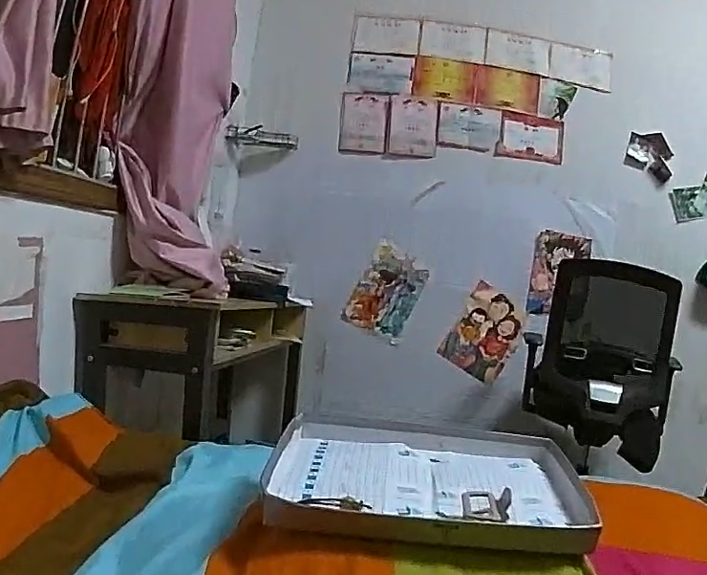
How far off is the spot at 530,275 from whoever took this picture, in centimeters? about 245.9 centimeters
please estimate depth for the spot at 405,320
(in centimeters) about 251.7 centimeters
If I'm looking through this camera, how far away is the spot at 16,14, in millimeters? about 907 millimeters
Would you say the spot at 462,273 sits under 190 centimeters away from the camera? no
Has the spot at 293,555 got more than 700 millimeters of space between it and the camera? no
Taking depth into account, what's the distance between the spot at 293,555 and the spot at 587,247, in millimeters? about 2230 millimeters
